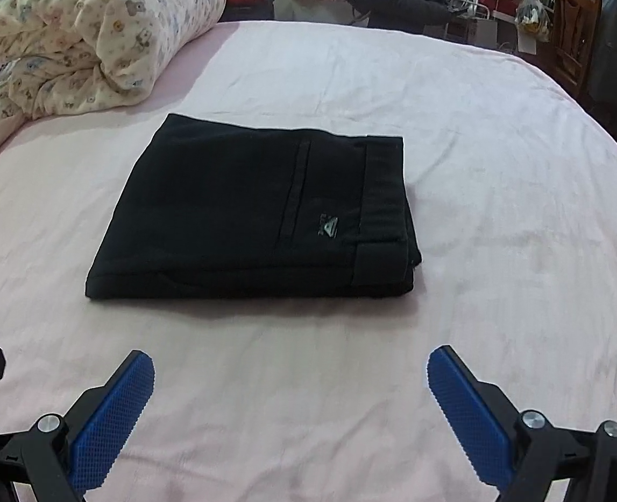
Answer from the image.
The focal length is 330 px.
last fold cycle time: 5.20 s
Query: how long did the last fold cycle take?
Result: 5.20 s
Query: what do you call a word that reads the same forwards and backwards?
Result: It's called a palindrome.
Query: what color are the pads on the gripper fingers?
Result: The gripper pads are blue.
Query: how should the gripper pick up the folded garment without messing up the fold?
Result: Pinch through all the layers at a thick folded edge, then lift slowly and keep it level.
Query: Give the depth of point (146, 337) relative to the camera. Round it.
Result: 0.24 m
Query: I'd like to know the distance between the rolled floral quilt @ (99, 29) and point (316, 72). Round it.
Result: 0.43 m
Query: Looking at this photo, what's the depth of point (97, 90)? Round it.
Result: 0.49 m
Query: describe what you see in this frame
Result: A folded dark garment lies on a pale sheet in front of a two-finger gripper, with a bunched floral quilt at the upper left and some clutter in the background.
Query: In terms of distance from the camera, does the rolled floral quilt @ (99, 29) exceed point (233, 235)? Write 1 for yes and 0 for no.
Result: 1
